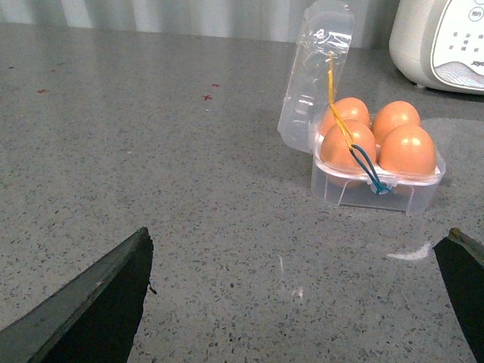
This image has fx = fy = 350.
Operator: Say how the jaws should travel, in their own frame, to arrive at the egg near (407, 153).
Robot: right by 93 millimetres, down by 45 millimetres, forward by 142 millimetres
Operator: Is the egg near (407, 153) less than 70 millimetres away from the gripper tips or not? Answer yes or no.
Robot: no
